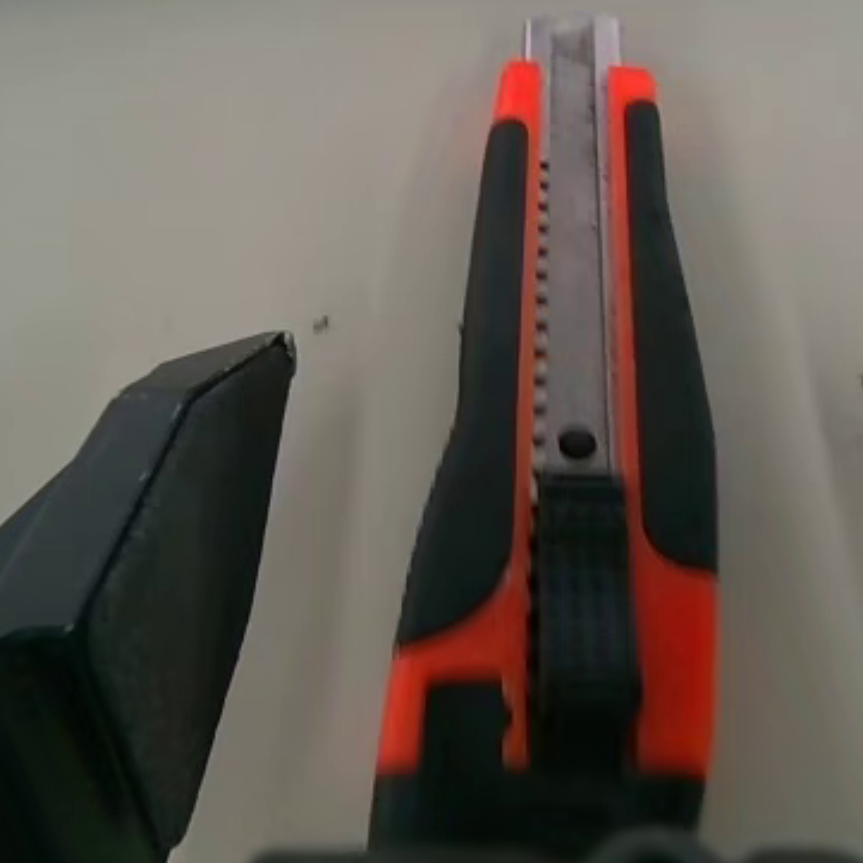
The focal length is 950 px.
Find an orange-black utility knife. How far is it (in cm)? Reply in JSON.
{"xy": [555, 660], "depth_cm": 10.4}
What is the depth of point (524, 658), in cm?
10.7
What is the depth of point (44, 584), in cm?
6.0
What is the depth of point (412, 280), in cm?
15.5
